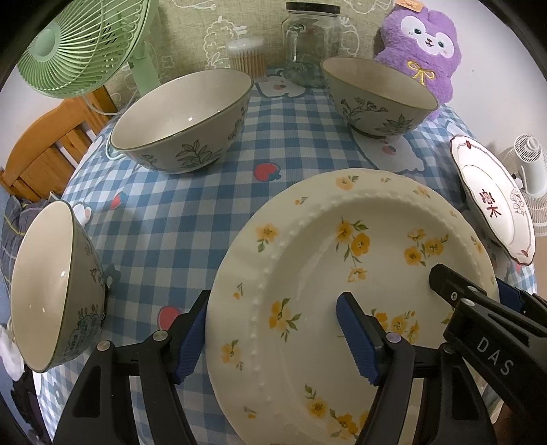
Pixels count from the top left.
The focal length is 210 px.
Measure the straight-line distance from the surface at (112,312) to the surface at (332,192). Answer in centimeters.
19.2 centimeters.
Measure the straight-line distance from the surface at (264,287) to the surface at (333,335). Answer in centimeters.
5.2 centimeters.
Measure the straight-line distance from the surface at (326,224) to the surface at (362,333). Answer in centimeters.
6.8 centimeters.
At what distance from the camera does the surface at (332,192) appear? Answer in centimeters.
12.4 centimeters.
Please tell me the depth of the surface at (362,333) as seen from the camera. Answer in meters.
0.076 meters.
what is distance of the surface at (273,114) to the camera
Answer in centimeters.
21.4 centimeters.
